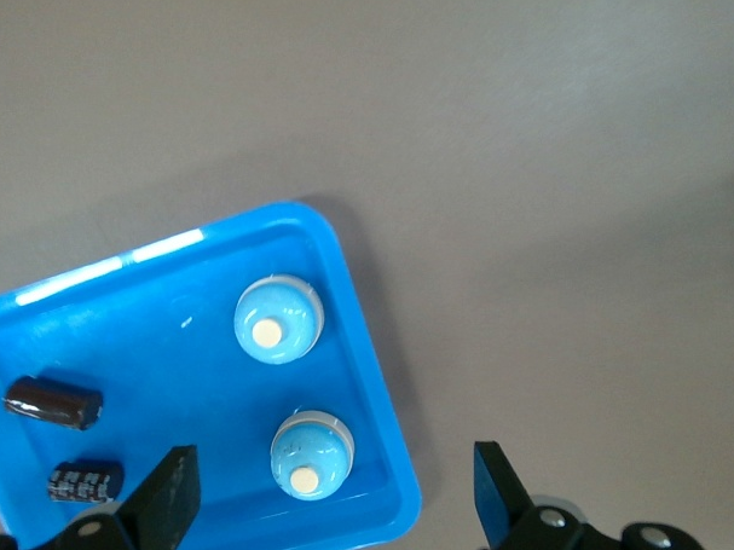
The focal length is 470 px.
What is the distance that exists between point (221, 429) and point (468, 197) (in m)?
0.264

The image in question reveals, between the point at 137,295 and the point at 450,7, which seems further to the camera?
the point at 137,295

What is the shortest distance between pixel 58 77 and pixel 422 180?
0.892 feet

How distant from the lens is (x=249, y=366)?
0.363 m

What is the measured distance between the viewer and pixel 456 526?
0.375 meters

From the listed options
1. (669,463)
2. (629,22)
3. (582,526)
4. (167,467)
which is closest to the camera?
(582,526)

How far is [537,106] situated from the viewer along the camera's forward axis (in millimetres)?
315

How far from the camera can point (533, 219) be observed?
32.8 centimetres

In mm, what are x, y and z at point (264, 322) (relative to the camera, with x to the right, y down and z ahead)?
(-68, 31, 310)

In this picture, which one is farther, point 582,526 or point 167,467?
point 167,467

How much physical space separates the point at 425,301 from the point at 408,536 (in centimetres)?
19.9

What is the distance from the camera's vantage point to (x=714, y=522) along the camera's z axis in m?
0.357

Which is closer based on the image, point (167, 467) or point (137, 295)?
point (167, 467)

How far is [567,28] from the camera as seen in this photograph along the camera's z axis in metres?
0.305

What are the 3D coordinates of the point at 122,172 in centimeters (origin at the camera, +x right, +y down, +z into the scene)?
(-18.0, -7.6, 34.4)

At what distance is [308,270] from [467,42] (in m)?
0.189

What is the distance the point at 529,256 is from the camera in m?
0.333

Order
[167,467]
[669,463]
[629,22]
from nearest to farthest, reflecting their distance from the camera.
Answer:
[167,467] < [629,22] < [669,463]

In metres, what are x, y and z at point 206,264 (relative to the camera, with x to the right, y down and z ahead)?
(-0.120, -0.008, 0.350)

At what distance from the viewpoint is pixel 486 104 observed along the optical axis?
317mm

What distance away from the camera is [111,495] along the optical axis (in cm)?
36.2

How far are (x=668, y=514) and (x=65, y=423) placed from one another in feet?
1.537

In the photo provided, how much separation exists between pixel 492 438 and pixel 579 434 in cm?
6.6
